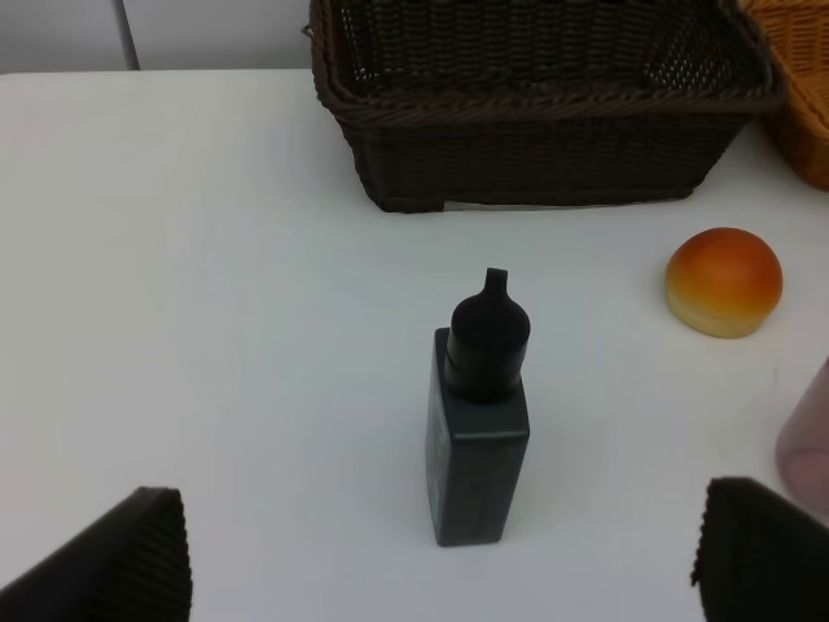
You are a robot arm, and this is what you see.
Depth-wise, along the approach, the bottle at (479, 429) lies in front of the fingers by 15.1 cm.
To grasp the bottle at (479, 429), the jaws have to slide right.
